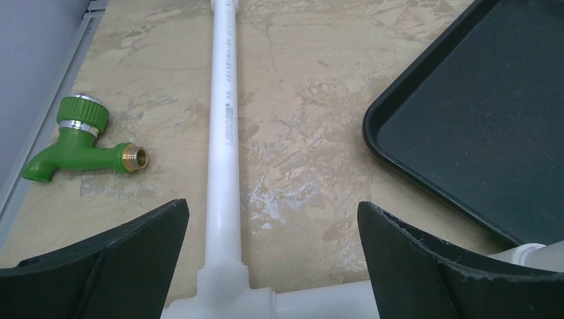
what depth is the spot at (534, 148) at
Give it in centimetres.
24 cm
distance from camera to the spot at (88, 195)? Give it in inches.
10 in
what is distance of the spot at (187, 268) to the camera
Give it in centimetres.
21 cm
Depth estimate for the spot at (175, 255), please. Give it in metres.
0.13 m
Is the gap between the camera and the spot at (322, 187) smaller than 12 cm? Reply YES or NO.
NO
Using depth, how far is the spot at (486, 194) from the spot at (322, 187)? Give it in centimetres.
13 cm
